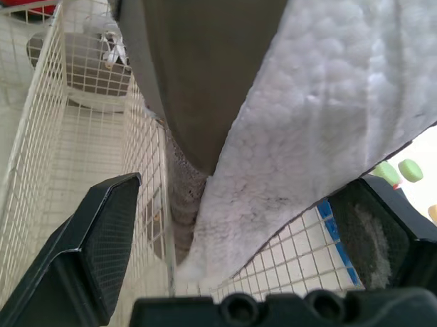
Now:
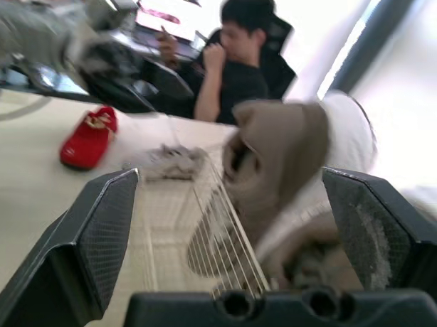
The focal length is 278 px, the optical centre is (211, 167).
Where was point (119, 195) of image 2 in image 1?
on the gripper
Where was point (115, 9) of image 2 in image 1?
out of view
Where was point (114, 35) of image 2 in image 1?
out of view
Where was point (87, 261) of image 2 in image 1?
on the gripper
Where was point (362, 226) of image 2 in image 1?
on the gripper
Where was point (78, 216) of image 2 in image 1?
on the gripper
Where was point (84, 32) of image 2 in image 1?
out of view
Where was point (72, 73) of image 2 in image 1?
out of view
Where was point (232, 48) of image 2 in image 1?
out of view
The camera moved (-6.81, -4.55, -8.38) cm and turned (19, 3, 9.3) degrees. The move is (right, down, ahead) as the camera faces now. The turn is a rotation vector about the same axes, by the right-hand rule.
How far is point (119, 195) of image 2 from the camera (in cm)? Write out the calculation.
In image 1: it moves with the camera, so can't triangulate
Estimated depth: about 8.5 cm
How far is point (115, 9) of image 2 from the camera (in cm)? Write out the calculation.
In image 1: out of view, so can't triangulate
Estimated depth: about 26.8 cm
